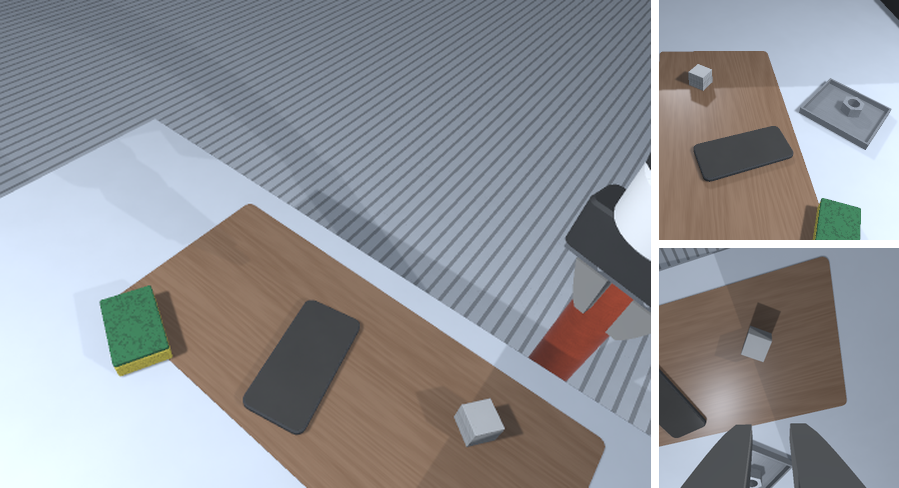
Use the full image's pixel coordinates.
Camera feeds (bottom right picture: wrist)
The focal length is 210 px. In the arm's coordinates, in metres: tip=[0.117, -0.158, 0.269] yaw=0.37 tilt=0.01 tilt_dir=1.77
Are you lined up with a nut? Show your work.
Nut: pixel (756, 476)
Spot straight below the gripper: (768, 319)
Offset right in the image ≈ -0.031 m
Offset up in the image ≈ -0.315 m
Image right, in the arm's axes = (cos(yaw), sin(yaw)) = (cos(0.37), sin(0.37)) = (0.932, 0.362)
Image up, in the arm's axes = (-sin(yaw), cos(yaw)) = (-0.362, 0.932)
Move = offset right * image right + offset up * image up = -0.031 * (0.932, 0.362) + (-0.315) * (-0.362, 0.932) = (0.085, -0.305) m
New position = tip + move = (0.117, -0.158) + (0.085, -0.305) = (0.202, -0.463) m
Length of the move = sqrt(0.085^2 + (-0.305)^2) = 0.317 m
Lined up (within 0.02 m)? 0.317 >= 0.02, so no
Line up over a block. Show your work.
Block: pixel (756, 344)
Spot straight below the gripper: (768, 319)
Offset right in the image ≈ -0.017 m
Offset up in the image ≈ -0.024 m
Image right, in the arm's axes = (cos(yaw), sin(yaw)) = (cos(0.37), sin(0.37)) = (0.932, 0.362)
Image up, in the arm's axes = (-sin(yaw), cos(yaw)) = (-0.362, 0.932)
Move = offset right * image right + offset up * image up = -0.017 * (0.932, 0.362) + (-0.024) * (-0.362, 0.932) = (-0.007, -0.029) m
New position = tip + move = (0.117, -0.158) + (-0.007, -0.029) = (0.110, -0.187) m
Length of the move = sqrt((-0.007)^2 + (-0.029)^2) = 0.030 m
Lined up before the move (within 0.02 m)? 0.030 >= 0.02, so no
